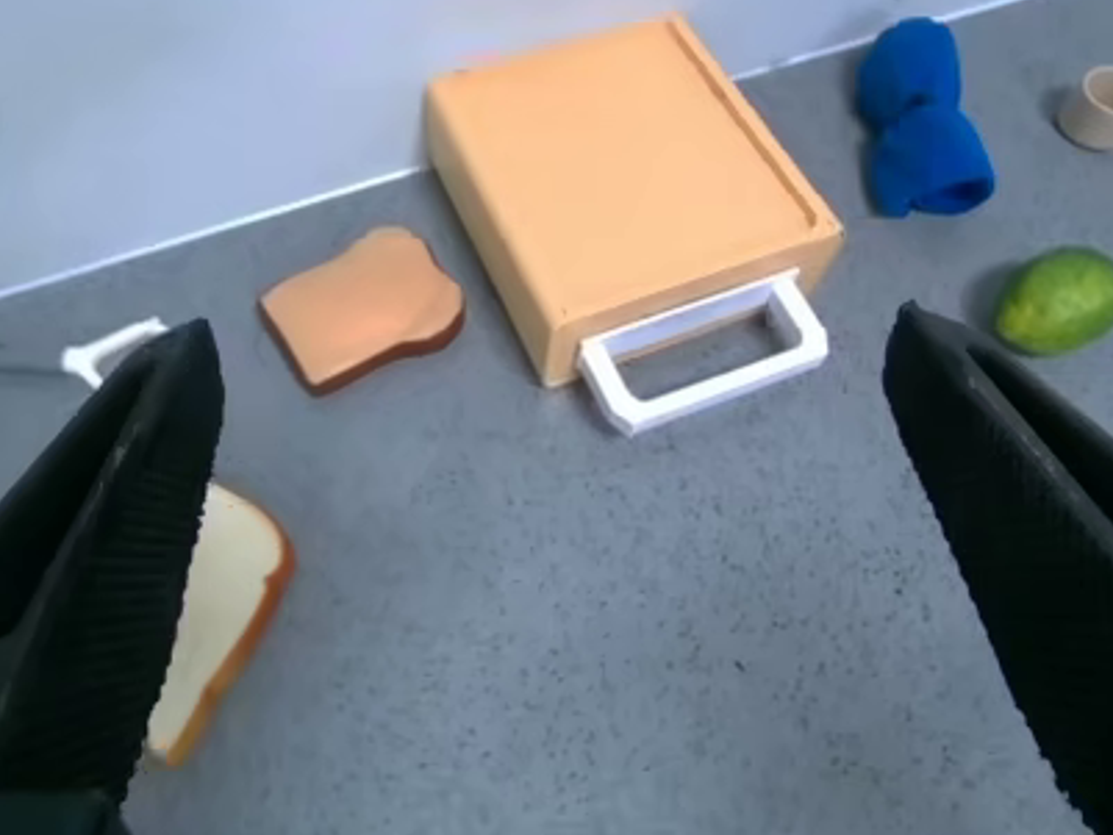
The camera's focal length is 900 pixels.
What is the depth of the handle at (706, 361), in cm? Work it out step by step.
Real size ≈ 6.2 cm
Edges: (687, 306), (720, 400)
Size in pixels = √((720 - 687)² + (400 - 306)²) = 100 px
Distance from the camera = focal length · real size / size in pixels = 900 · 6.2 / 100 = 55.8 cm
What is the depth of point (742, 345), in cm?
58.9
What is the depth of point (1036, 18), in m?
0.760
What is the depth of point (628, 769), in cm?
46.2
